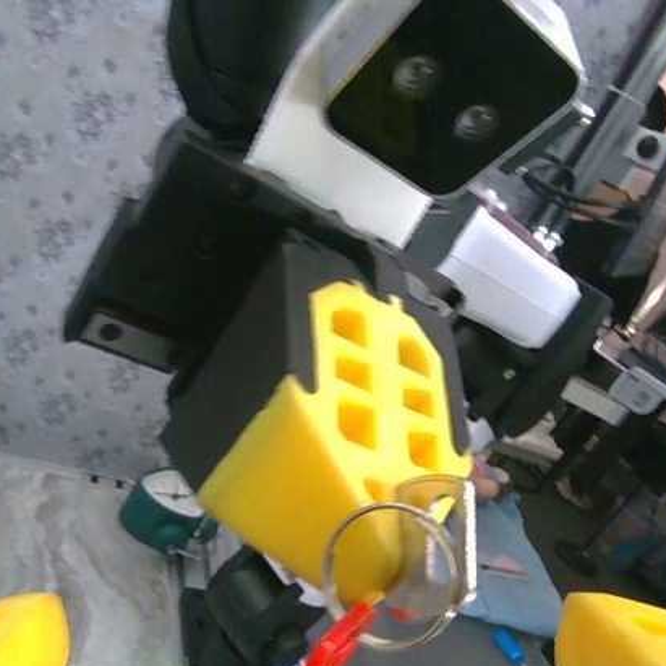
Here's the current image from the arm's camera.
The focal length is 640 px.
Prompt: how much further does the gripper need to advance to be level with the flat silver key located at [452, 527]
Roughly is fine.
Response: Approx. 15 mm.

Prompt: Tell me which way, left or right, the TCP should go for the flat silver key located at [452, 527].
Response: From what I can see, right.

